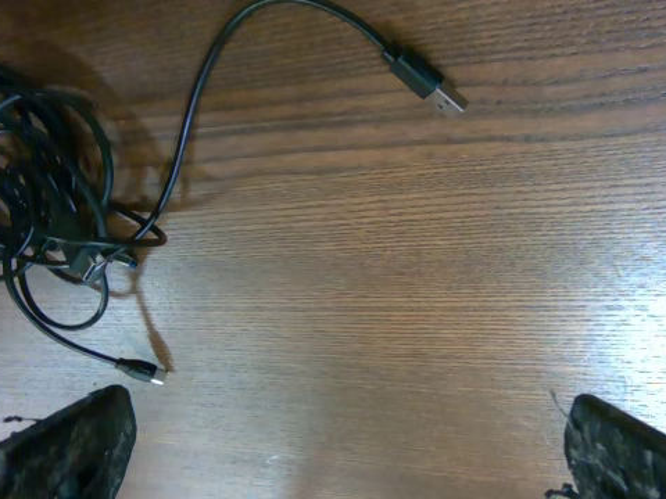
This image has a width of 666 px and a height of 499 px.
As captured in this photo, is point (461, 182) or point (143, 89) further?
point (143, 89)

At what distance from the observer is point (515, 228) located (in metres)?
0.180

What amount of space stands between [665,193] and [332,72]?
0.132 meters

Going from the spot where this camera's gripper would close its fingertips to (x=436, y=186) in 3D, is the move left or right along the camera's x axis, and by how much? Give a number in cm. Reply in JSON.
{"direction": "right", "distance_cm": 3.8}

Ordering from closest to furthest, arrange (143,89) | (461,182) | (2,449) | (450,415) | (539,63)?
1. (2,449)
2. (539,63)
3. (461,182)
4. (143,89)
5. (450,415)

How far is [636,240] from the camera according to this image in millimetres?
168

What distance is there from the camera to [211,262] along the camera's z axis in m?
0.230

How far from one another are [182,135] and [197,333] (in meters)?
0.111

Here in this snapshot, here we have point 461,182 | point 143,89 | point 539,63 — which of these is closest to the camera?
point 539,63

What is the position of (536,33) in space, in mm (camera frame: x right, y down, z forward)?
(70, -74, 150)

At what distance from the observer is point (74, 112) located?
21.7 cm

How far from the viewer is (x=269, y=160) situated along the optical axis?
19.8 cm

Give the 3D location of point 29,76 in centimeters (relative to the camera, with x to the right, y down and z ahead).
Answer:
(-14.2, -8.1, 21.6)

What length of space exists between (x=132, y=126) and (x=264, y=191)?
0.069 m

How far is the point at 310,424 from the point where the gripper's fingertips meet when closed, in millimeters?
178

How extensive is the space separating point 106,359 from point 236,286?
115 mm

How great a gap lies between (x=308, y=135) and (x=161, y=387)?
0.188 m

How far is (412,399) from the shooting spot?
231mm

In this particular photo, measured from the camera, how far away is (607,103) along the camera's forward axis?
0.152 m

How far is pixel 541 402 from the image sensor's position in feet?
0.688

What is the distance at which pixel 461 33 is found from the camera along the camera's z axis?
15.7 centimetres

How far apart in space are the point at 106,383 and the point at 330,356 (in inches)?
6.29

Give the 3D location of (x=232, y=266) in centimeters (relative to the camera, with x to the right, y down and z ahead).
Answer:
(-5.0, 0.9, 22.8)

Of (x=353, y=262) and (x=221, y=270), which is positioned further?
(x=221, y=270)

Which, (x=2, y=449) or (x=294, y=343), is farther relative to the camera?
(x=294, y=343)

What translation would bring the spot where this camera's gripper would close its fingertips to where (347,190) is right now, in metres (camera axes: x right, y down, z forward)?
(0.002, -0.060, 0.099)

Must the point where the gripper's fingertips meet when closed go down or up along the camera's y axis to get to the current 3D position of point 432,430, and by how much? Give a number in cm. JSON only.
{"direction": "down", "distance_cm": 6.1}
